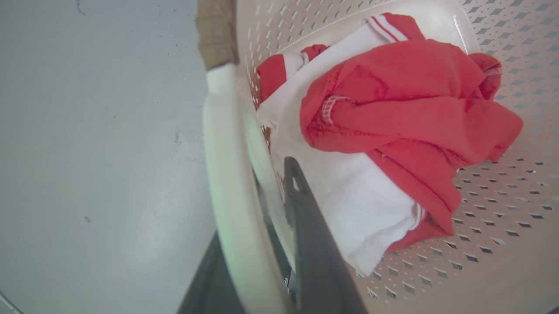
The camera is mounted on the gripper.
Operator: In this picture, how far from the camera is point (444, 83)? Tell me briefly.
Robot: About 148 millimeters.
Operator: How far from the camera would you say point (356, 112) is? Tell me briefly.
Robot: Depth: 136 millimeters.
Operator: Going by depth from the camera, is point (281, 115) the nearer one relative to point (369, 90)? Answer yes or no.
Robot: no
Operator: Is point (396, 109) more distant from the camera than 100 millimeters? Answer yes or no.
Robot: yes
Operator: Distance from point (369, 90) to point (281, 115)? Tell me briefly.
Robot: About 65 millimeters, straight-line.
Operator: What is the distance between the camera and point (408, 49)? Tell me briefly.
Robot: Estimated at 144 millimeters.
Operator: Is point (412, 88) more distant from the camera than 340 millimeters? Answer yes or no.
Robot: no
